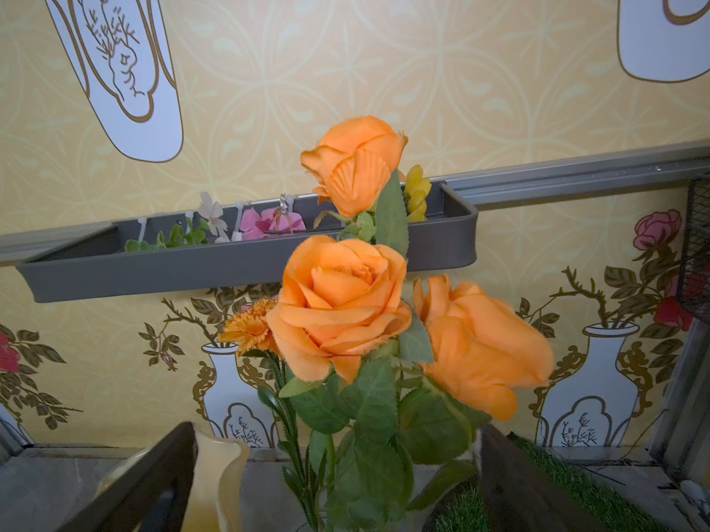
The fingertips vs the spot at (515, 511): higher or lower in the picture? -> Higher.
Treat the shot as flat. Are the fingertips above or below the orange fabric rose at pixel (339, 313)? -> Below.
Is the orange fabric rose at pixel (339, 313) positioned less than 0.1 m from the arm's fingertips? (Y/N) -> Y.
